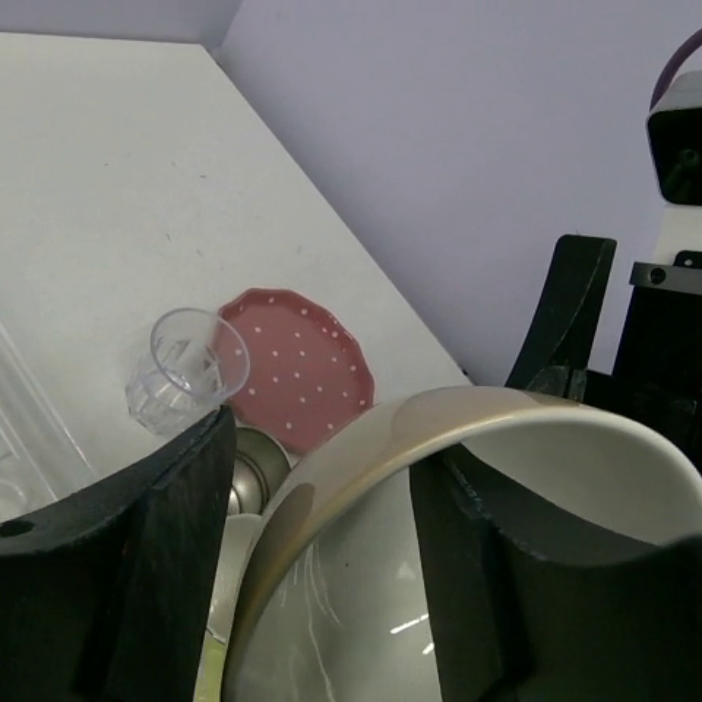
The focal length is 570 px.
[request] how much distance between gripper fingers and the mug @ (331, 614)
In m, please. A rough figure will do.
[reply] About 0.06 m from the mug @ (331, 614).
